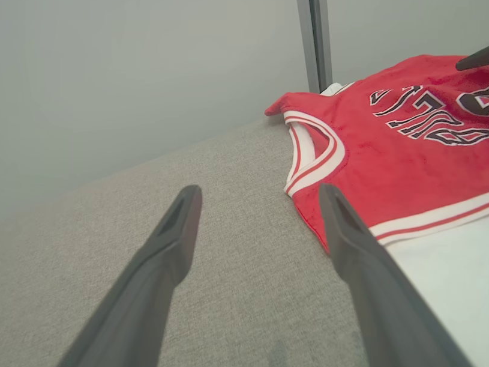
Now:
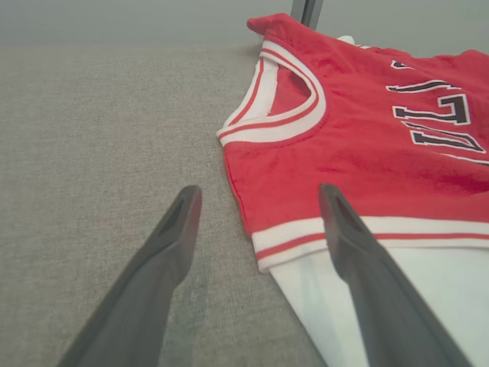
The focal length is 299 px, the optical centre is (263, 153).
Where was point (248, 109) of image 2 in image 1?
[299, 164]
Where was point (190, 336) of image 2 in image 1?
[314, 323]
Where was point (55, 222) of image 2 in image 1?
[205, 278]
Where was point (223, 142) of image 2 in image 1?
[290, 194]
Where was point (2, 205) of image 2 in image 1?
hidden
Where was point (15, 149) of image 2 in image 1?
hidden
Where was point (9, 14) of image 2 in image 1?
[99, 151]
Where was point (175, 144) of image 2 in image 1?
[259, 206]
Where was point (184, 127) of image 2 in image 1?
[261, 193]
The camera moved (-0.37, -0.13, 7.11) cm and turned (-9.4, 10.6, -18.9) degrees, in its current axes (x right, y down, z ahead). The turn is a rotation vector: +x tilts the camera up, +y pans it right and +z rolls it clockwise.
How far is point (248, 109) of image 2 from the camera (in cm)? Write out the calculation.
Match in image 1: (299, 164)
Lens distortion: small
Corrected for the turn = (299, 164) rotated by (9.4, -10.6, 18.9) degrees = (247, 118)
Disparity in y = 118 - 109 = 9 px, too small to triangulate
Depth: about 21.4 cm
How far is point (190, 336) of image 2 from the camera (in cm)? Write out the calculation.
Match in image 1: (314, 323)
Lens distortion: small
Corrected for the turn = (314, 323) rotated by (9.4, -10.6, 18.9) degrees = (212, 262)
Disparity in y = 262 - 336 = -74 px
Pixels from centre = 262 - 153 = 109 px
Depth = (focal length * move down - pixels from centre * move ahead) / disparity = (299 * (-0.13) - 109 * 7.11) / (-74) = (-38.87 - 774.99) / (-74) = -813.86 / (-74) = 11.0 cm
